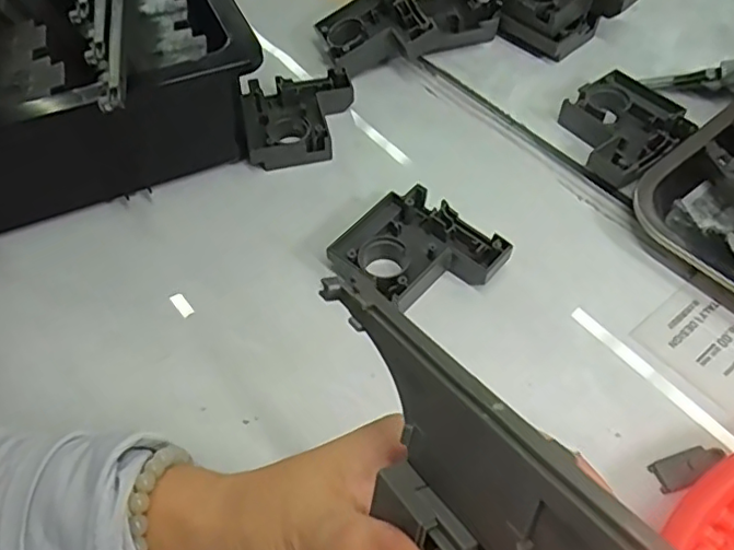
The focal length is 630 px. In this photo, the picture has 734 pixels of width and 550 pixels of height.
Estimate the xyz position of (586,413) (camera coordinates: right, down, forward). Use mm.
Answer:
(117, 74, 336)

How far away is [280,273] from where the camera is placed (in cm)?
38.8

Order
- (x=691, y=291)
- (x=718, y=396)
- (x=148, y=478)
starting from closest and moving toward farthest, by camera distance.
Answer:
(x=148, y=478), (x=718, y=396), (x=691, y=291)

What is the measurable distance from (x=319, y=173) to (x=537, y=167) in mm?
150

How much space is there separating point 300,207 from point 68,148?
0.475ft

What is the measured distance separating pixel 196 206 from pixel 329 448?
0.256 m

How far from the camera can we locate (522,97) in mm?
482

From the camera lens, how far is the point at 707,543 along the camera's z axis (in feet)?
0.898

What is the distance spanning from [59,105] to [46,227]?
4.20 inches

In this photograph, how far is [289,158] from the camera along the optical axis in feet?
1.433

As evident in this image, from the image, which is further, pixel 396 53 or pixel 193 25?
pixel 396 53

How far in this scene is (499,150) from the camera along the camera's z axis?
1.461 feet

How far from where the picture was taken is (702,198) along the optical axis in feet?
1.378

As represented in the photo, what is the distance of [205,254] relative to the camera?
394 mm

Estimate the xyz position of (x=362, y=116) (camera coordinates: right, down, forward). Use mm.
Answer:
(-3, -119, 470)

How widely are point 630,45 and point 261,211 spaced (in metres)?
0.333

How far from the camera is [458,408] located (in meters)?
0.157

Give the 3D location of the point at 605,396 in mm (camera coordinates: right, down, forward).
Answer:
(129, 66, 341)

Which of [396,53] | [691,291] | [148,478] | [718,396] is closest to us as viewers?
[148,478]

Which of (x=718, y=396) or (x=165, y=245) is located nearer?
(x=718, y=396)

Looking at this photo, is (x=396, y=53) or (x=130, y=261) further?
(x=396, y=53)

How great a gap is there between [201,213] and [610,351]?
0.269 meters

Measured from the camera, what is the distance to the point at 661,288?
381mm
